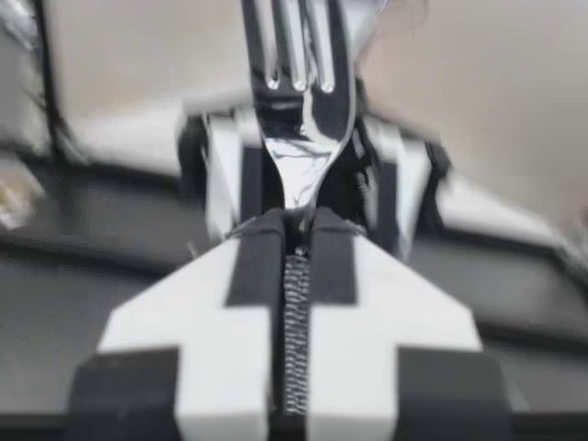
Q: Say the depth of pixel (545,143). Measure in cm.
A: 88.9 cm.
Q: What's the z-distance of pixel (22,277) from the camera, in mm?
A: 675 mm.
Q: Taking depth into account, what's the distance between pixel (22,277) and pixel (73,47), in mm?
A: 304 mm.
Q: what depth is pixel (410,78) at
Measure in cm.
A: 92.9 cm.
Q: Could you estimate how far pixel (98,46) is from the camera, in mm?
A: 767 mm.
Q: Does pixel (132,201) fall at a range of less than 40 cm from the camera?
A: Nope.
